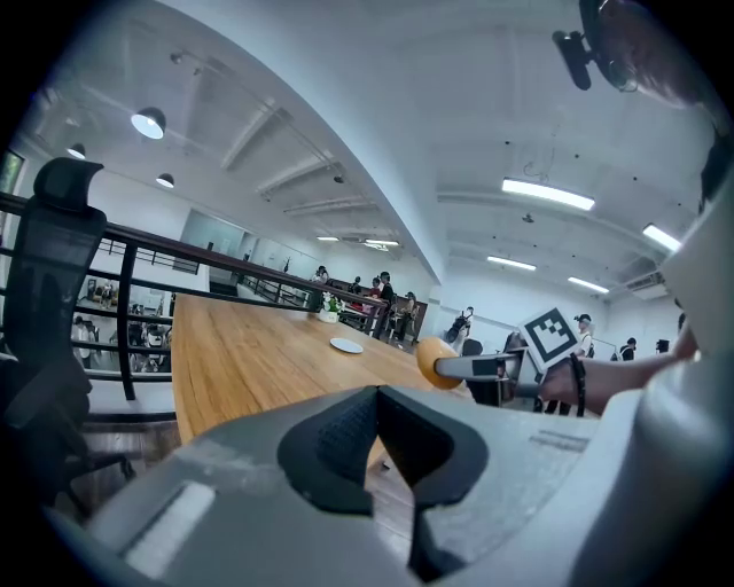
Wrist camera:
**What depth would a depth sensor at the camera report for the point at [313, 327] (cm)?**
92.6 centimeters or so.

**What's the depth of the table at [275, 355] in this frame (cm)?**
46.5 centimeters.

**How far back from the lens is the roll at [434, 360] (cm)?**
The depth is 23.4 centimeters.

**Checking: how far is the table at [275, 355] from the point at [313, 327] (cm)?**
It's about 46.2 centimeters.

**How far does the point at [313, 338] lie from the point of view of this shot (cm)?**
73.7 centimeters, roughly.

